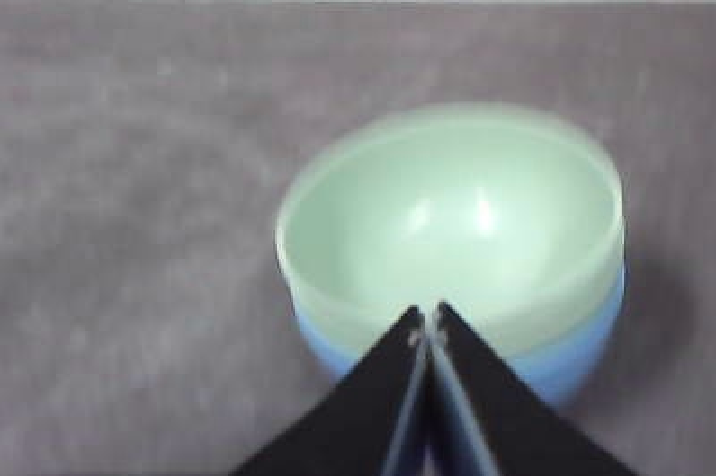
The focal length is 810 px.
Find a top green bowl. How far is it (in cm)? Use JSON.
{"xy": [452, 216], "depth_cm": 39.0}
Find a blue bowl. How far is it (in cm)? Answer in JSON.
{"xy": [576, 351], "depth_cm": 28.9}
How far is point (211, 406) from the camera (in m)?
0.358
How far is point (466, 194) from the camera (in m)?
0.385
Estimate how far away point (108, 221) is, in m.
0.506
